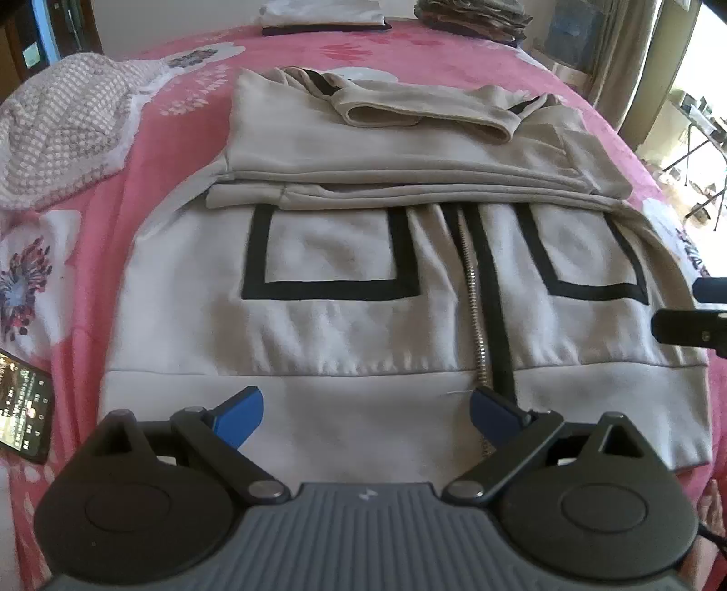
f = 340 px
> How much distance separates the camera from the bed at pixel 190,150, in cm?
29.5 cm
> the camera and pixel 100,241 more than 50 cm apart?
No
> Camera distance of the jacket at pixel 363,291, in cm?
21.8 cm
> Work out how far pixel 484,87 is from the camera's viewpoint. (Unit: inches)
13.7 in
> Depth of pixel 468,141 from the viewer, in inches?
12.2 in
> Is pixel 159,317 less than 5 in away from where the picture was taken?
No
